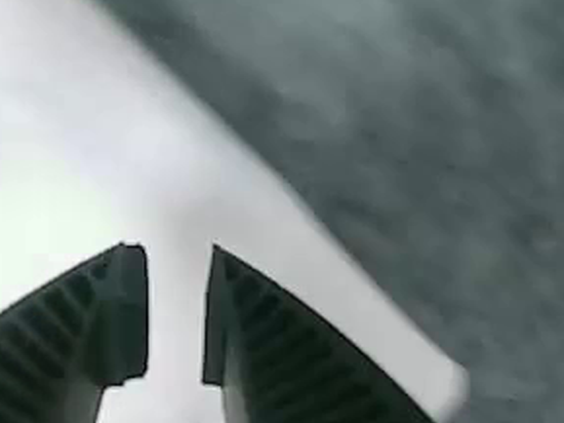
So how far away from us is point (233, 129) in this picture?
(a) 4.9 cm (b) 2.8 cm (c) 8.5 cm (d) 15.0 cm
d
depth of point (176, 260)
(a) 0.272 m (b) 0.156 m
b
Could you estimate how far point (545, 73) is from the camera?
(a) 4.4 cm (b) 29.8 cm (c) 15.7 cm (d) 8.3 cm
c
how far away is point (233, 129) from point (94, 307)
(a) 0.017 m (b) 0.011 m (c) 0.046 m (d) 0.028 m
c
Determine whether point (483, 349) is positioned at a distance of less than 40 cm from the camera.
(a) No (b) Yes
b
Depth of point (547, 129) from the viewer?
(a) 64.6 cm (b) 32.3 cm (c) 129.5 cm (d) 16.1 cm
d
